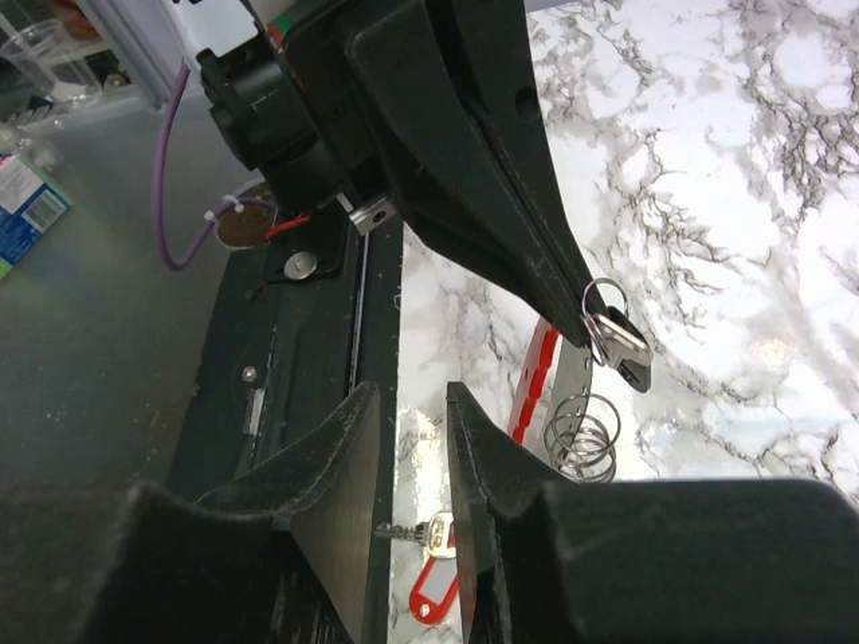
Input: how far is the silver key at column 434, row 533 off the gripper centerline, left or right?
Output: My estimate is 0.7 cm to the right.
Input: After going 1 cm forward, am I still short of the silver key at column 434, row 533? (Y/N)
Output: Y
